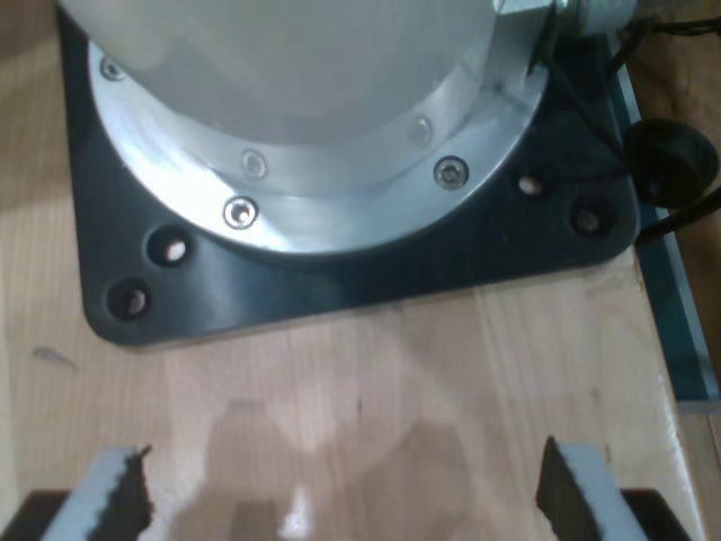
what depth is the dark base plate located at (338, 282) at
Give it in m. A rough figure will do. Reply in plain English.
I'd say 0.18 m.
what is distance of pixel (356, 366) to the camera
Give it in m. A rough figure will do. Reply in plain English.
The camera is 0.18 m from pixel (356, 366).
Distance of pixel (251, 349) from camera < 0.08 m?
No.
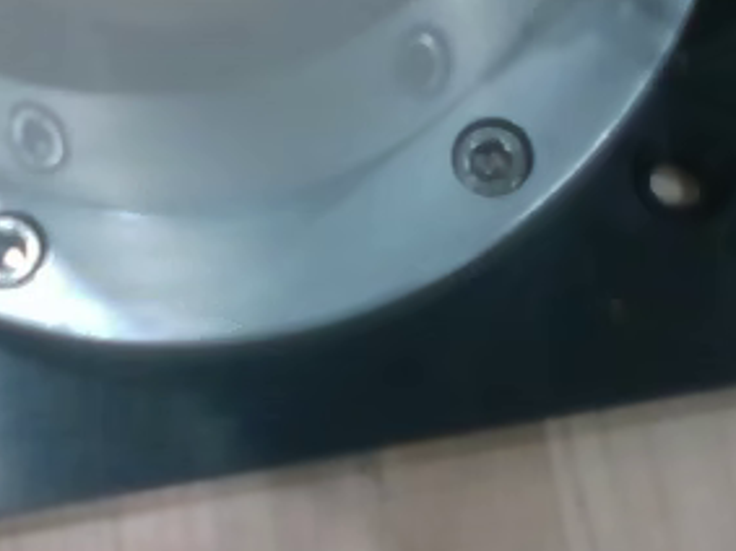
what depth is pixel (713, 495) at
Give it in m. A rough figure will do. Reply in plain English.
I'd say 0.18 m.
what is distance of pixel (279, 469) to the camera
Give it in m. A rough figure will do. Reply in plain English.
The camera is 0.18 m from pixel (279, 469).
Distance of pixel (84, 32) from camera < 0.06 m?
No.
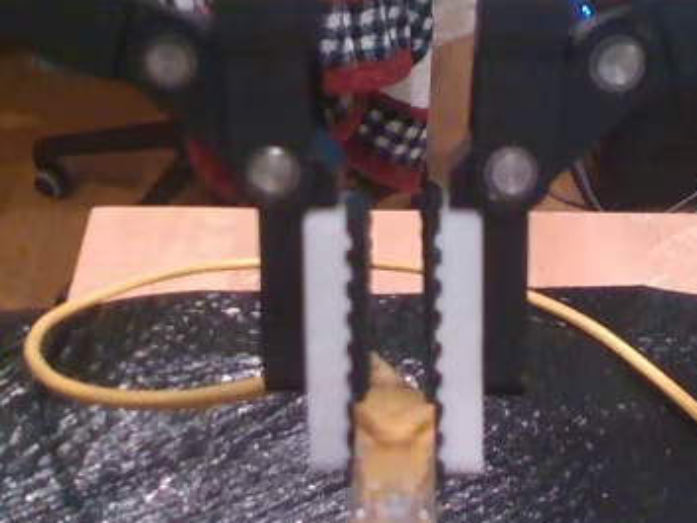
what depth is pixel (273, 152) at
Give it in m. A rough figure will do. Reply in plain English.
I'd say 0.15 m.
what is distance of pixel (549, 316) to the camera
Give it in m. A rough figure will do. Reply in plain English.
The camera is 0.56 m from pixel (549, 316).
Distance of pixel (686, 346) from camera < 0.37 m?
No.
